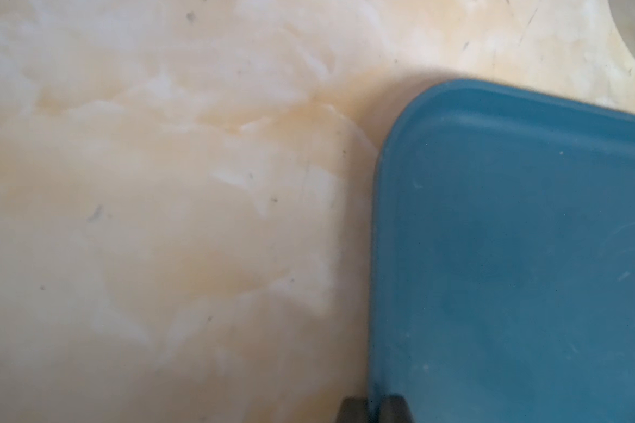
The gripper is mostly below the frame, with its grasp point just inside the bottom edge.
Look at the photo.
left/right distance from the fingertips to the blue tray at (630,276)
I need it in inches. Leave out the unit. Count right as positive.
3.8
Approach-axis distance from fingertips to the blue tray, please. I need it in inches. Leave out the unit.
1.9
